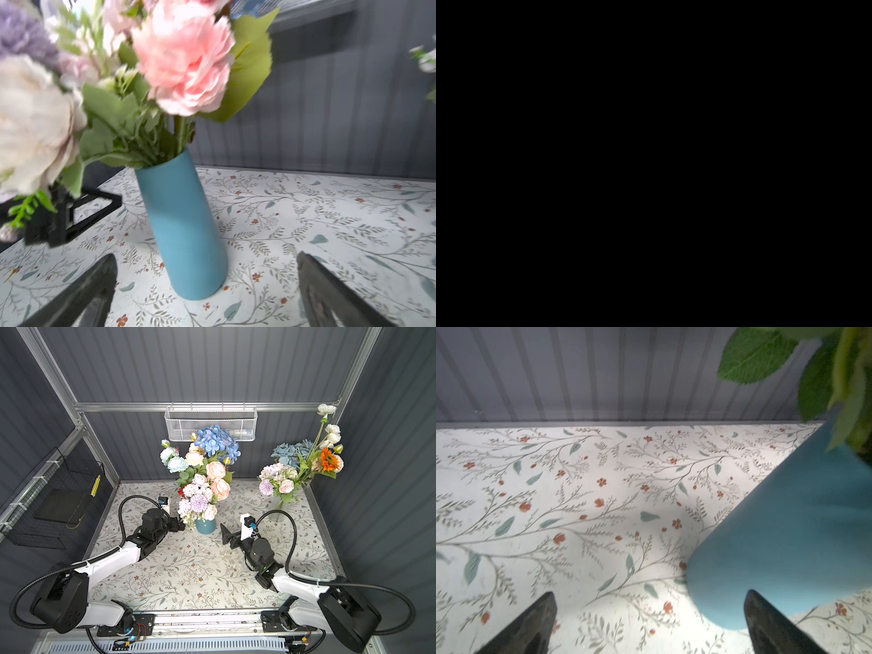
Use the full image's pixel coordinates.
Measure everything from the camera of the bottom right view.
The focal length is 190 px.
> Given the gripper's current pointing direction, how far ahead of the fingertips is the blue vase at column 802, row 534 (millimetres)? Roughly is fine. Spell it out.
Nineteen millimetres.
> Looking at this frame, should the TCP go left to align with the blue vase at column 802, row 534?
No.
